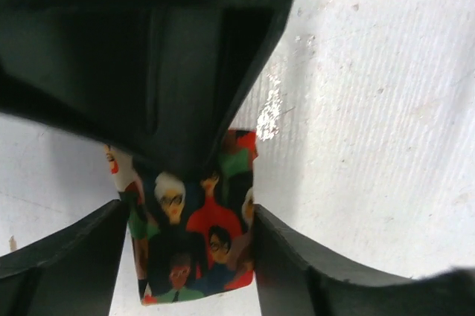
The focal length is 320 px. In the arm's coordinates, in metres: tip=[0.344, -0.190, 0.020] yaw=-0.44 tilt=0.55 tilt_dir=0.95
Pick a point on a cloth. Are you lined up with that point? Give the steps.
Cloth: at (190, 216)
Where the gripper would land: (185, 209)
Error right in the picture ~ 0.000 m
Error up in the picture ~ 0.011 m, after correcting for the viewing angle (in raw pixels, the point is below the landing spot)
Picture right, in the arm's axes = (cos(yaw), sin(yaw)) = (cos(-0.44), sin(-0.44)) = (0.905, -0.426)
Picture up, in the arm's axes = (-sin(yaw), cos(yaw)) = (0.426, 0.905)
Move = error right * picture right + error up * picture up = 0.000 * (0.905, -0.426) + 0.011 * (0.426, 0.905) = (0.005, 0.010) m
Target = tip + move = (0.344, -0.190) + (0.005, 0.010) = (0.349, -0.180) m
Distance to move = sqrt(0.005**2 + 0.010**2) = 0.011 m
Lined up (within 0.02 m)? 0.011 < 0.02, so yes
